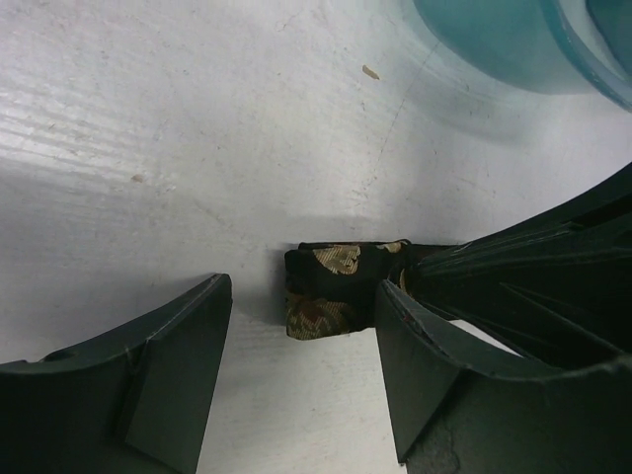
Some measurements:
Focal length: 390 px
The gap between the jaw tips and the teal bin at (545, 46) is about 5 inches.
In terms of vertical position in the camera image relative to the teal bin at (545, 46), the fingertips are further down.
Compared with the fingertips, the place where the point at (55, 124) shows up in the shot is higher.
